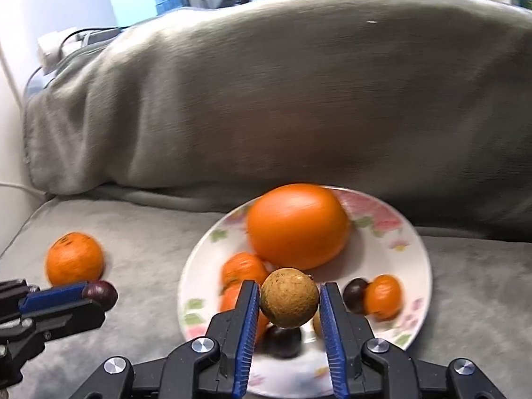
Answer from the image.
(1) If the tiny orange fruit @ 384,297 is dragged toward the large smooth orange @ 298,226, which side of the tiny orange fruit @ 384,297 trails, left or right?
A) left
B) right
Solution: B
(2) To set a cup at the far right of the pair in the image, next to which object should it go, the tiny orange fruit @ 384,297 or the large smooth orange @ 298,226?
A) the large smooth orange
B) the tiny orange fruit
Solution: B
